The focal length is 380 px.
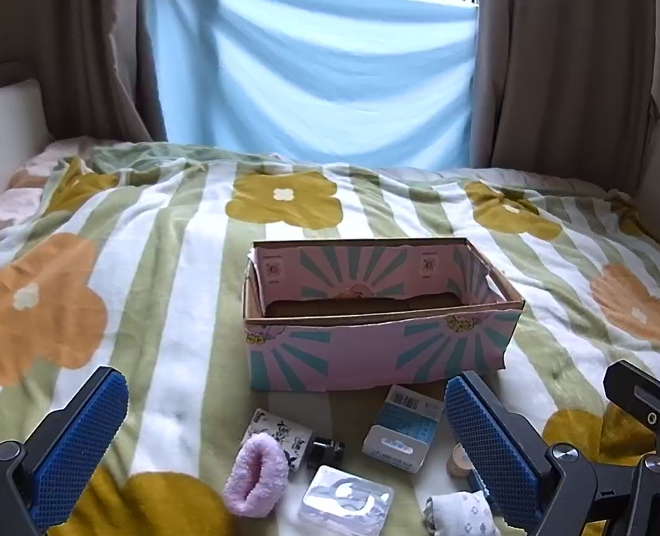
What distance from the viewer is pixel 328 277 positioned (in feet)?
1.772

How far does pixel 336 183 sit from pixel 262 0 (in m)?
0.688

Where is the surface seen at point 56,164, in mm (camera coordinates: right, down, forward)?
(-655, -254, 714)

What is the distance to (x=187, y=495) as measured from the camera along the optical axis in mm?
292

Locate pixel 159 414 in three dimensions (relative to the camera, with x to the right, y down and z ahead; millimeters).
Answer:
(-185, 164, 365)

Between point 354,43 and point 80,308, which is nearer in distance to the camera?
point 80,308

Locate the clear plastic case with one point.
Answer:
(346, 500)

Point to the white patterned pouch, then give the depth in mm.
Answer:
(463,516), 271 mm

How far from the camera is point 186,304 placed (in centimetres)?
50.1

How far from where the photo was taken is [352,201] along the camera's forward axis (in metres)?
0.829

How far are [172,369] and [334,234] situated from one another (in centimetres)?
40.0

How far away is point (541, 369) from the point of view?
0.441m

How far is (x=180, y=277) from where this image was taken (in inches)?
21.03

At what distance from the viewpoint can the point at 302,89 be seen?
3.756 feet

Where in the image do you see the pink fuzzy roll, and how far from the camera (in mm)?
(257, 476), 288 mm

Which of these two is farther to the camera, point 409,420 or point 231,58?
point 231,58

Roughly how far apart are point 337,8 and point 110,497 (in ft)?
4.284

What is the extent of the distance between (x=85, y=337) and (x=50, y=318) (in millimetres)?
62

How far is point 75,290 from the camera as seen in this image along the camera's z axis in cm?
45.2
